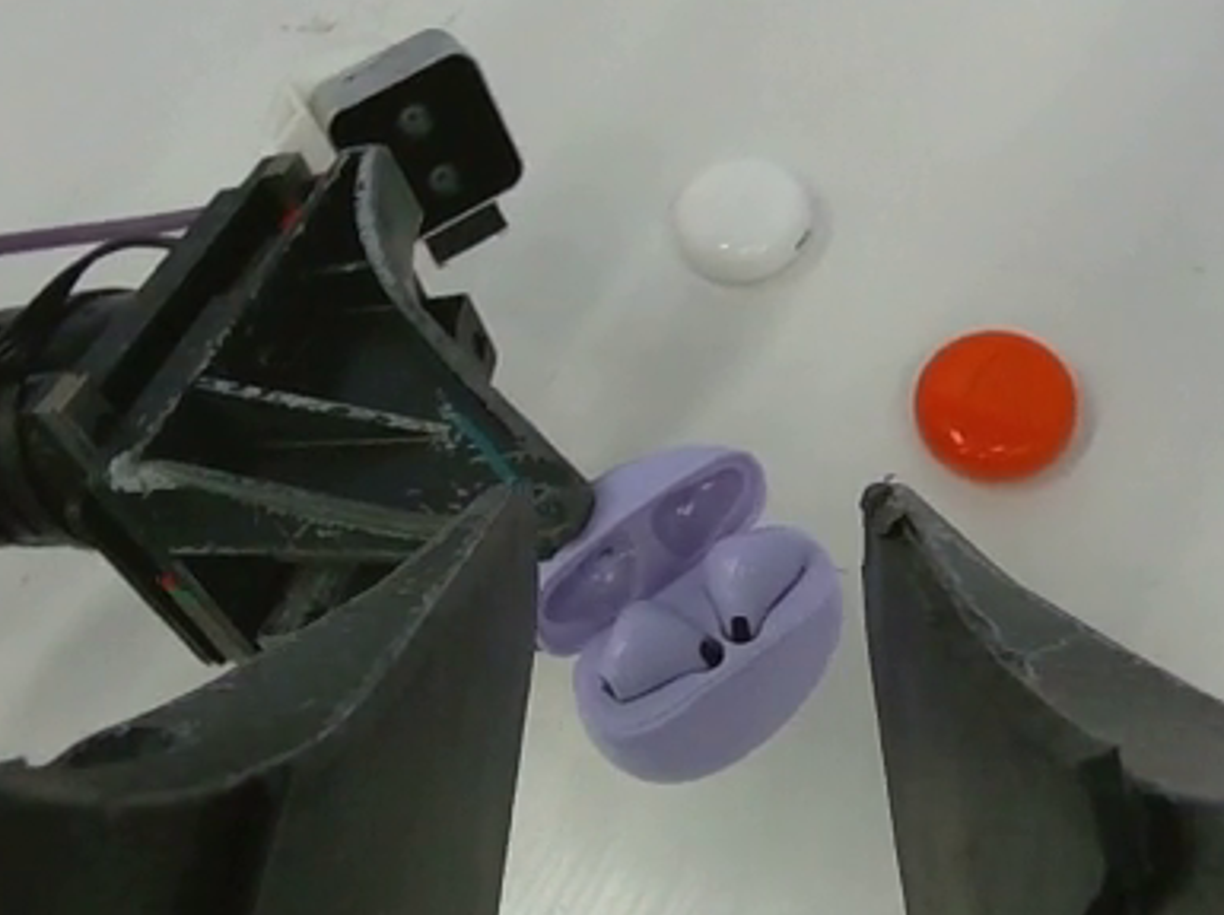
In image coordinates, must the smooth lilac earbud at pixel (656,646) move up or down to reach the purple charging case at pixel (675,503)?
Answer:
Up
Would you say the smooth lilac earbud is wider than 1.6 in? (Y/N)
Answer:
N
